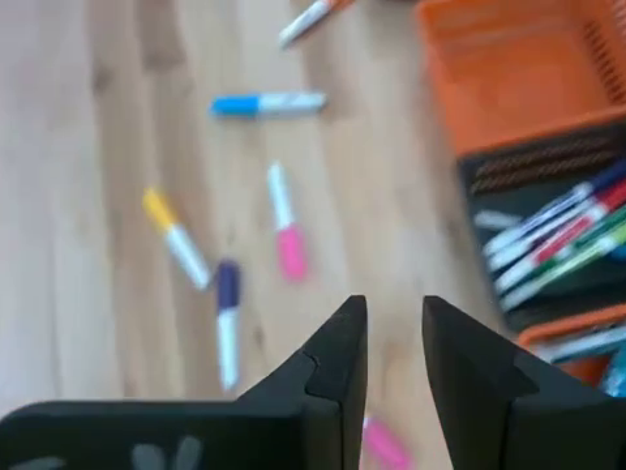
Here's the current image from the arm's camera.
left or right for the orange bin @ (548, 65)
right

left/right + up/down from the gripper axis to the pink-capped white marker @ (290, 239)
5.6 centimeters left, then 5.3 centimeters down

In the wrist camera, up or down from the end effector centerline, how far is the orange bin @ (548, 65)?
6.5 centimeters up

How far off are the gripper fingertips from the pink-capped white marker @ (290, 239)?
20.5 centimeters

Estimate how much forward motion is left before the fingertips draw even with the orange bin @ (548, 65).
26.1 centimeters

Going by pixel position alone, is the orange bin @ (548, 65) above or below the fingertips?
above

